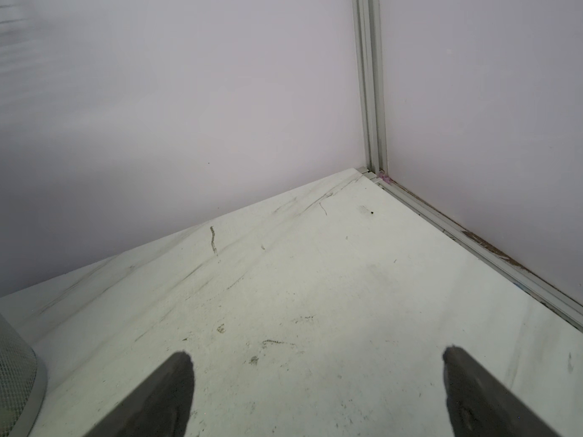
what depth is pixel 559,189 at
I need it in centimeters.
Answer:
In camera coordinates, pixel 559,189 has a depth of 26.3 centimeters.
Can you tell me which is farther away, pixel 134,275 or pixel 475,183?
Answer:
Of the two, pixel 134,275 and pixel 475,183, the farther is pixel 134,275.
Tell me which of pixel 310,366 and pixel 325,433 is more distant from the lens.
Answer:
Of pixel 310,366 and pixel 325,433, the one farther from the camera is pixel 310,366.
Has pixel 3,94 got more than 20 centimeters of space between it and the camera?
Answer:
yes
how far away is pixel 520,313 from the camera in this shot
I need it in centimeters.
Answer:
The depth of pixel 520,313 is 24.4 centimeters.
